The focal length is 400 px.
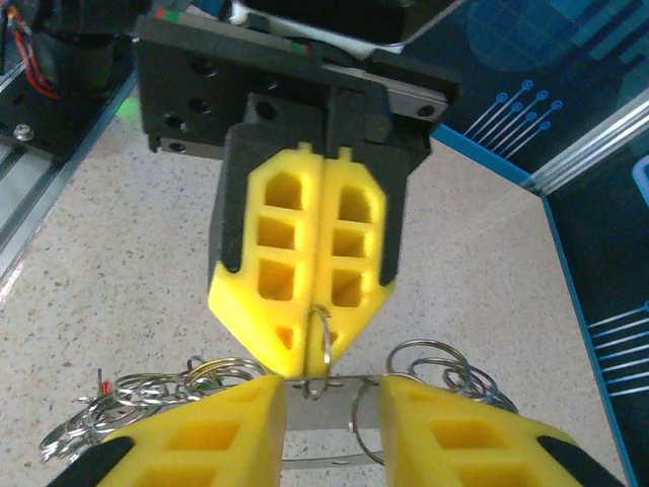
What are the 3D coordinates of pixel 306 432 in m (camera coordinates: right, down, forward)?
(-0.016, 0.157, 0.334)

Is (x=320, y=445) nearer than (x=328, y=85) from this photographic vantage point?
No

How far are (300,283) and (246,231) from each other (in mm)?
19

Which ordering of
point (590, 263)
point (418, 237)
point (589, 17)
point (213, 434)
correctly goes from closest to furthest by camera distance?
point (213, 434) < point (418, 237) < point (589, 17) < point (590, 263)

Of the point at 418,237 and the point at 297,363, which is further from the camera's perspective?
the point at 418,237

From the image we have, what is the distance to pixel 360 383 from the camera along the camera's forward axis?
10.6cm

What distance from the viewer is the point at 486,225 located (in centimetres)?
63.4

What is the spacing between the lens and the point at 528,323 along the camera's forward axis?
1.839 ft

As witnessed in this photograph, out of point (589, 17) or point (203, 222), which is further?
point (589, 17)

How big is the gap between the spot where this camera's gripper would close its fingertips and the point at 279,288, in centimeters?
3.3

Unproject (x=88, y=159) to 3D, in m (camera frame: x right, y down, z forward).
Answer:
(-0.218, -0.081, 0.362)

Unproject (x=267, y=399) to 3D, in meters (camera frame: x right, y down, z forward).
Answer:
(-0.011, 0.029, 0.077)

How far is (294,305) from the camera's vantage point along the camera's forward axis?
0.341 ft

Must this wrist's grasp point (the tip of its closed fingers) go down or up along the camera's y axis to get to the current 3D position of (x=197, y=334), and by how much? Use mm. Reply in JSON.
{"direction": "down", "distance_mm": 38}

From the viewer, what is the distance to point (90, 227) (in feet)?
1.090

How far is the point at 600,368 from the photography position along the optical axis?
60.9 cm

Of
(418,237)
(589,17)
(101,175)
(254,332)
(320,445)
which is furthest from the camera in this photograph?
(589,17)

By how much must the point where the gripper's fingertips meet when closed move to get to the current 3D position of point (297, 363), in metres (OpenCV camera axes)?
(-0.009, -0.004, 0.011)

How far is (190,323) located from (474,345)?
33.7cm

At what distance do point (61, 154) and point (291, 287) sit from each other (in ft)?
1.107

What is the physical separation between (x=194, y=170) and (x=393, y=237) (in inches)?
13.64

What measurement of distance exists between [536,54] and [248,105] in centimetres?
70.1

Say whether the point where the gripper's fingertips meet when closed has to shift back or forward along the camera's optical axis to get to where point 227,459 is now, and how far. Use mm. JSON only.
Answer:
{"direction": "back", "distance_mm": 35}

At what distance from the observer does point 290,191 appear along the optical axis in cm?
10.9

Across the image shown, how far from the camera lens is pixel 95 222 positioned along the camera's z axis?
1.105 ft

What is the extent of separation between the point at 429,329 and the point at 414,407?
40.9 centimetres

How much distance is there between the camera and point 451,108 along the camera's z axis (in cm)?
13.7
